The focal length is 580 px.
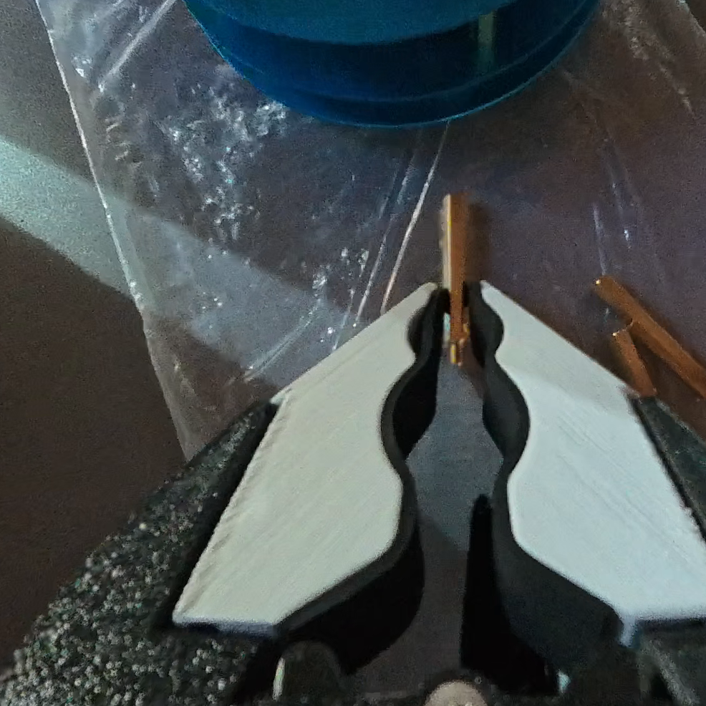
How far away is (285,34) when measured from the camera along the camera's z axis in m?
0.123

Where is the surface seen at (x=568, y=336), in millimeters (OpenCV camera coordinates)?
(58, -4, 144)

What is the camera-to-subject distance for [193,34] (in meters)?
0.183

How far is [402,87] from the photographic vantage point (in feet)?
0.448

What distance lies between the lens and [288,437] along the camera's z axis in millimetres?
92

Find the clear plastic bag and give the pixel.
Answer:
(252, 181)

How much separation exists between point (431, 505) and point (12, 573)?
109 millimetres

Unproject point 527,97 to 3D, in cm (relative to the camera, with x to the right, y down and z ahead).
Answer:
(5.1, -7.3, 15.7)

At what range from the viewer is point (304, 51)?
0.438 ft

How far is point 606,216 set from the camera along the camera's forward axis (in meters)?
0.146

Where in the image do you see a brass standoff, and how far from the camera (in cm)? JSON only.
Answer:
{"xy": [457, 255], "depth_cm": 14.8}

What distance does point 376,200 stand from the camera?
0.533 ft

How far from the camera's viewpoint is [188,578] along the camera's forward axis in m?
0.073
